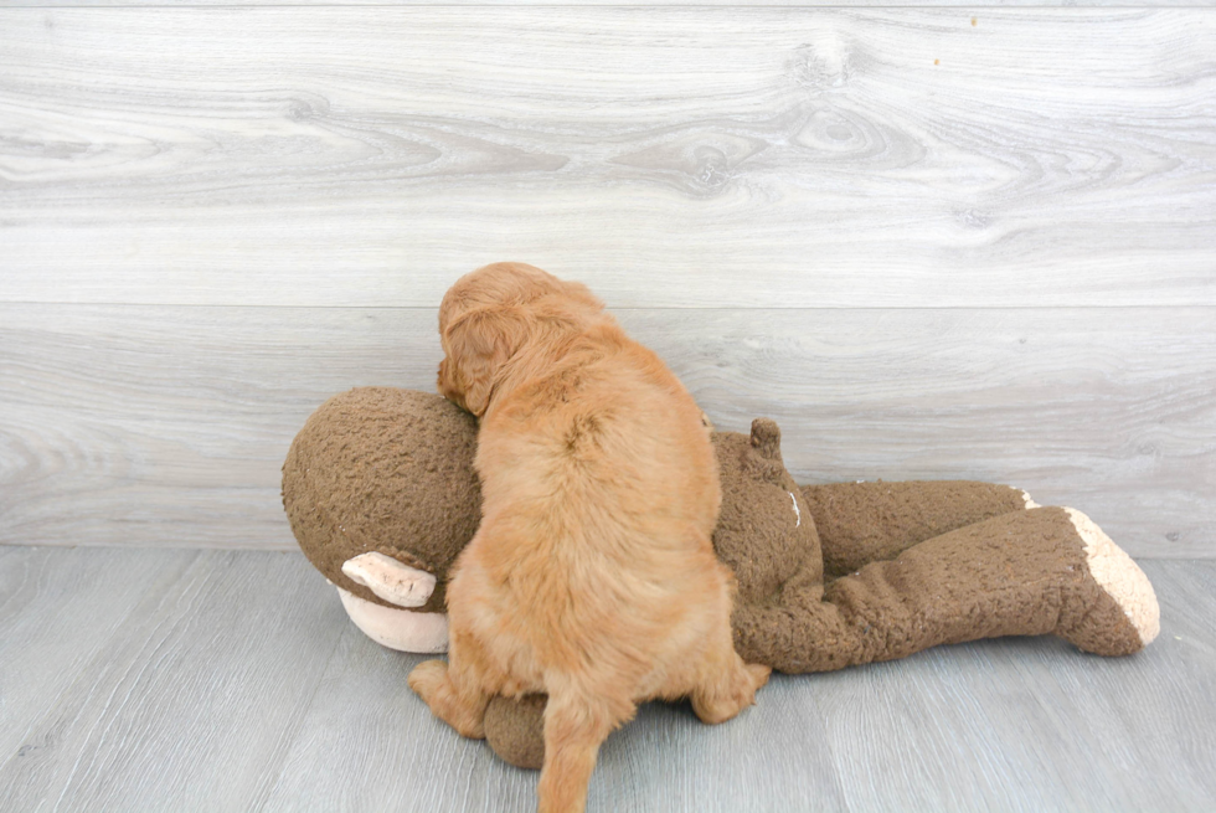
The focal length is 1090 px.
Input: So how far away from us is the brown plush toy located at (767, 536) in this picture?
Output: 80.0 centimeters
Input: Depth of point (1026, 253) from the viewer?
Output: 89.3 centimeters
Input: how far away is point (1068, 129) from the camera in this shot
Output: 86.8 centimeters
Input: What's the as-the-crow-flies distance from the brown plush toy located at (767, 536) to point (1068, 129)?
Output: 40.7 centimeters
Input: Under 160 centimeters from the camera, point (1139, 125)? True or false?
Output: True
Input: Estimate the camera's range to point (256, 89).
Output: 87.1 centimeters
